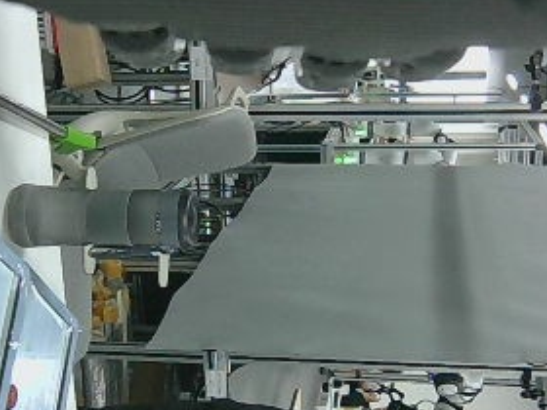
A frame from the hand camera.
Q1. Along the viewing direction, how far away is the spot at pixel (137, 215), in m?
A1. about 1.179 meters

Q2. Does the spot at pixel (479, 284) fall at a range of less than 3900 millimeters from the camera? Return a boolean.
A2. true

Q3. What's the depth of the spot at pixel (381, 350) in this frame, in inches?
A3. about 77.3 inches

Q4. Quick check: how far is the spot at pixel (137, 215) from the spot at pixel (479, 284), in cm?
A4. about 137.4 centimeters

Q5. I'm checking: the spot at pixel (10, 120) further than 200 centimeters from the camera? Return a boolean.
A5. false

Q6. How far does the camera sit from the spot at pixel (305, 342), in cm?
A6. about 202.3 centimeters

